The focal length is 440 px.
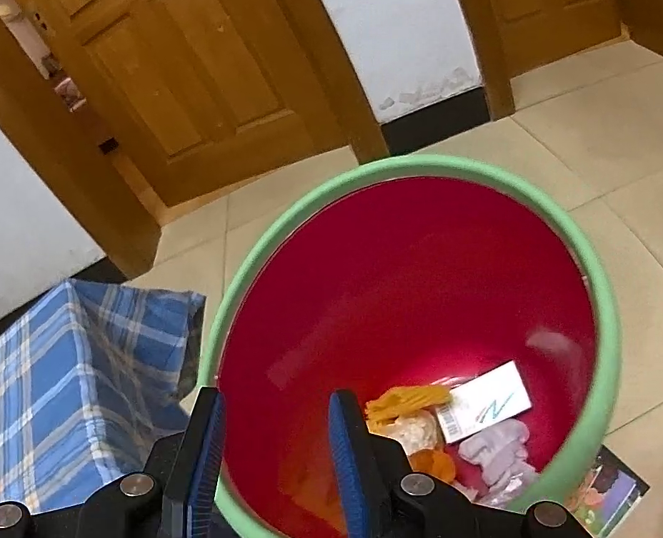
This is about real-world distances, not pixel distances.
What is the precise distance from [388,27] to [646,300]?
0.911m

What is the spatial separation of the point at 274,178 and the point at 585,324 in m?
1.410

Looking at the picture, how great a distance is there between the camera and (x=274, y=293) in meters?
0.313

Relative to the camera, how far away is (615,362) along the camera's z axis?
0.156m

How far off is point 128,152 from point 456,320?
5.003 ft

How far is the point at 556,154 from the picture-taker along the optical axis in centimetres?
107.3

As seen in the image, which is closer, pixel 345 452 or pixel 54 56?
pixel 345 452

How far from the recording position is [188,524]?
0.221 ft

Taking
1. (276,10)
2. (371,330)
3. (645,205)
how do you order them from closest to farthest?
1. (371,330)
2. (645,205)
3. (276,10)

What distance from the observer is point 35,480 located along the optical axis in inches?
8.34

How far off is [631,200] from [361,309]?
34.78 inches

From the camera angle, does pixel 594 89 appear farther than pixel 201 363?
Yes

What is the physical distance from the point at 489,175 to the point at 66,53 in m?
1.577

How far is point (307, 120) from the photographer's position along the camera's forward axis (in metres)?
1.440

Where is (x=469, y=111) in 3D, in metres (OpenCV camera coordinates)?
(0.434, -0.482, 1.257)

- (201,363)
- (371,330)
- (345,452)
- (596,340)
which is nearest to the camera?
(345,452)

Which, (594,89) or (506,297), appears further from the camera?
(594,89)

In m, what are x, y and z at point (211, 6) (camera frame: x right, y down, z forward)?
(-0.345, -0.814, 1.151)

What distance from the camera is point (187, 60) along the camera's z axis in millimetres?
1285

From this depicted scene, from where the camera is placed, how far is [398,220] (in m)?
0.311

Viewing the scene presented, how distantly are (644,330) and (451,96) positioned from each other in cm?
85.8

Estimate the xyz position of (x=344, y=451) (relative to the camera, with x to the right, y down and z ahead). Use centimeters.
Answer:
(0.4, 4.2, 9.6)

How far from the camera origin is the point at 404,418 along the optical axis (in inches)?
15.57
